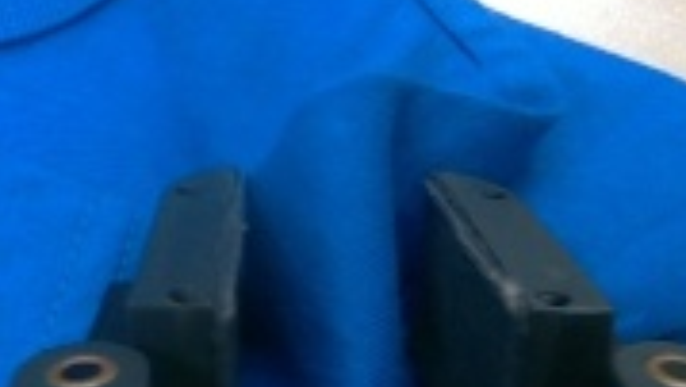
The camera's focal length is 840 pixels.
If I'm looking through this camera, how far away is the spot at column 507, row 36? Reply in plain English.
Relative to the camera, the spot at column 507, row 36 sits at a depth of 0.133m.

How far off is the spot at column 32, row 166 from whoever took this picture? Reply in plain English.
The z-distance from the camera to the spot at column 32, row 166 is 0.110m.

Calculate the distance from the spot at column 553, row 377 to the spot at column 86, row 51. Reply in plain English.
The direct distance between the spot at column 553, row 377 and the spot at column 86, row 51 works out to 0.090m.

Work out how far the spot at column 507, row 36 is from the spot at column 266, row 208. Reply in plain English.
The distance from the spot at column 507, row 36 to the spot at column 266, row 208 is 0.055m.

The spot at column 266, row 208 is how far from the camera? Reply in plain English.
The camera sees the spot at column 266, row 208 at a depth of 0.100m.

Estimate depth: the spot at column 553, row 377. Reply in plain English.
In camera coordinates, the spot at column 553, row 377 has a depth of 0.073m.

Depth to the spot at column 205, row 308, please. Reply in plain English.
Measured from the camera, the spot at column 205, row 308 is 0.069m away.

